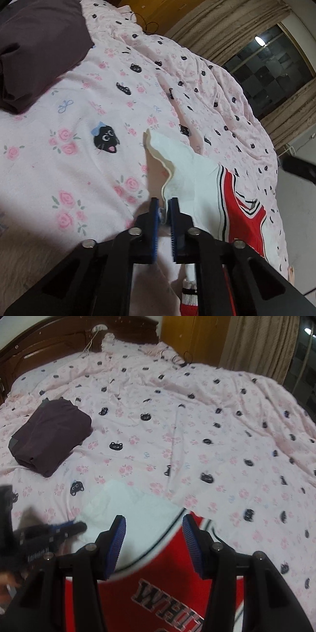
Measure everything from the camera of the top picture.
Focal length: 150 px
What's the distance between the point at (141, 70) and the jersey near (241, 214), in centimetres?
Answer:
38.9 cm
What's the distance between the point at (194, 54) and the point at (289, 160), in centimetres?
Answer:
76.2 cm
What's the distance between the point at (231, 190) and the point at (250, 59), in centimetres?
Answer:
204.9 cm
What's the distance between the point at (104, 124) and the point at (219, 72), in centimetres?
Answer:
79.3 cm
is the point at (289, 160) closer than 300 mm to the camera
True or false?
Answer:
True.
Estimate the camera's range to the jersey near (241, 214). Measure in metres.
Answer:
About 0.216 m from the camera.
